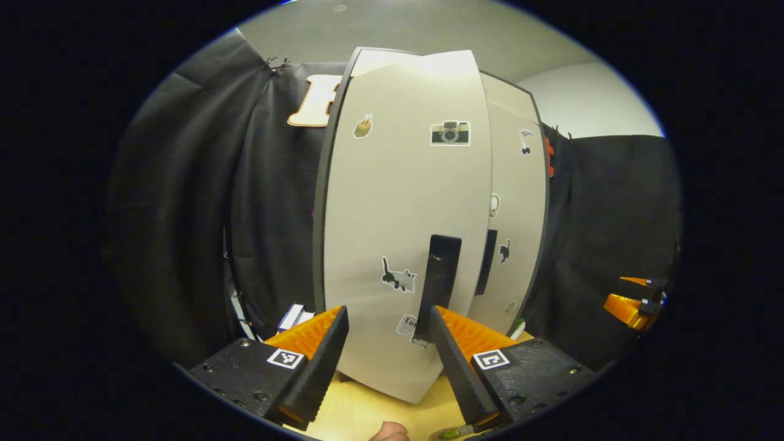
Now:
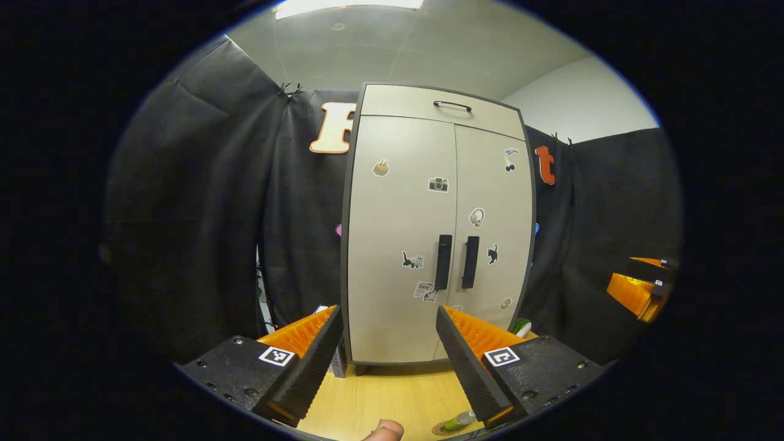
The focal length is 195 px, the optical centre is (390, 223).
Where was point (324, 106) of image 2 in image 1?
[310, 78]
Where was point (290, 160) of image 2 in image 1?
[265, 135]
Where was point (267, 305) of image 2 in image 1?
[238, 301]
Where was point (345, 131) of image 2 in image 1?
[329, 103]
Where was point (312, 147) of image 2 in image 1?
[290, 120]
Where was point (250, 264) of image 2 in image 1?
[216, 255]
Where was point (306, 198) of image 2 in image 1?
[280, 177]
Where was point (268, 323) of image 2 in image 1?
[242, 320]
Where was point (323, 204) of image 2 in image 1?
[298, 185]
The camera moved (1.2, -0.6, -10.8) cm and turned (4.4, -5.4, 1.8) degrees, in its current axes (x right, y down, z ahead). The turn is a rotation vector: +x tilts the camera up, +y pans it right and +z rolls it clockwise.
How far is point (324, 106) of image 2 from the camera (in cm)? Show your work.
In image 1: (310, 78)
Lens distortion: too large to triangulate
Estimated depth ≈ 70.4 cm
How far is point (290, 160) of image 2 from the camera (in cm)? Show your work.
In image 1: (265, 135)
Lens distortion: too large to triangulate
Estimated depth ≈ 72.6 cm
